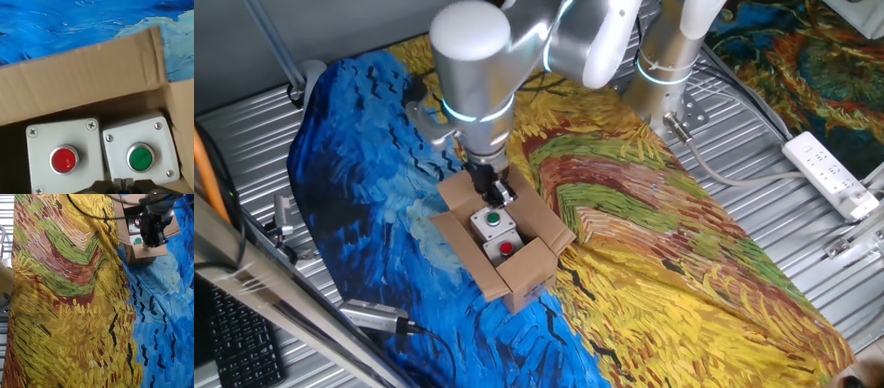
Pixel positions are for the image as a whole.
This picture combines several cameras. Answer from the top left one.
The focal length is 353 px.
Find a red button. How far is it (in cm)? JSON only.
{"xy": [63, 160], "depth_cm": 34.9}
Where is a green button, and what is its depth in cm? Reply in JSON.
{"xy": [140, 157], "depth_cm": 35.9}
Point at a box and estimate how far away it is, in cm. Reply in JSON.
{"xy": [50, 84], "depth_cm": 29.1}
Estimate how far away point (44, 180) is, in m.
0.360
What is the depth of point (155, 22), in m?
0.450
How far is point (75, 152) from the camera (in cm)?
35.2
